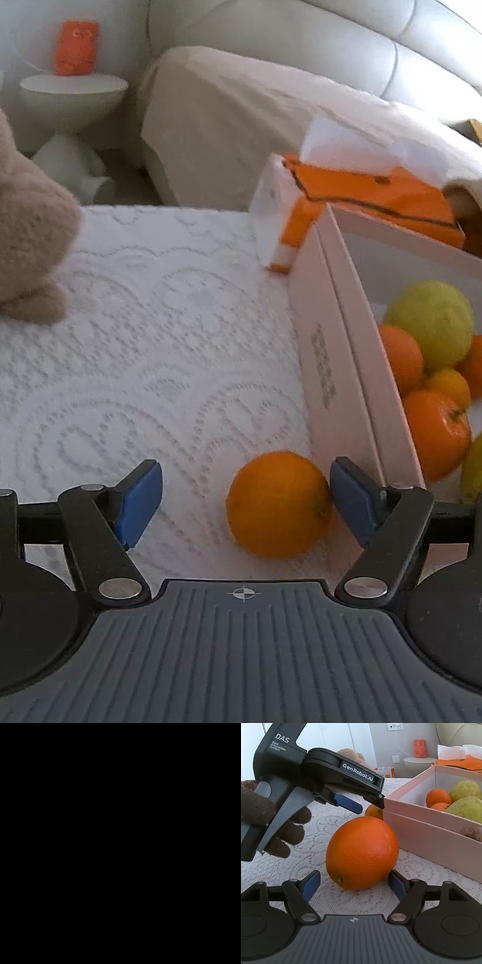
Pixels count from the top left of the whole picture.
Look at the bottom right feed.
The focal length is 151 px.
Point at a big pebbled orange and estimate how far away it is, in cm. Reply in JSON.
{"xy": [362, 852], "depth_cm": 11.1}
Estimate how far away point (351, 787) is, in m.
0.15
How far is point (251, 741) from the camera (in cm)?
43.5
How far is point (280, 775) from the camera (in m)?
0.13
